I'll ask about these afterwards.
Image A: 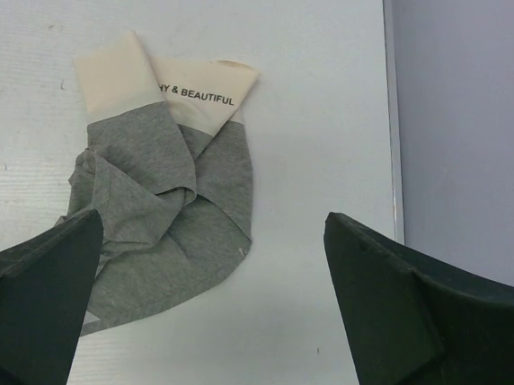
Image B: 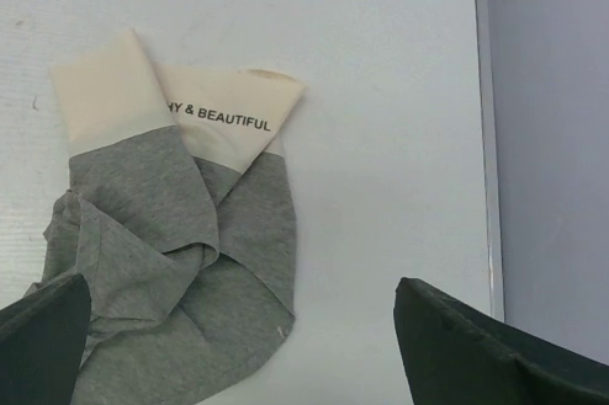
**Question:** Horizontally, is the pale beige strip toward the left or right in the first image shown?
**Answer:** Left

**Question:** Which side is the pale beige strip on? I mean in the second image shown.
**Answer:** Left

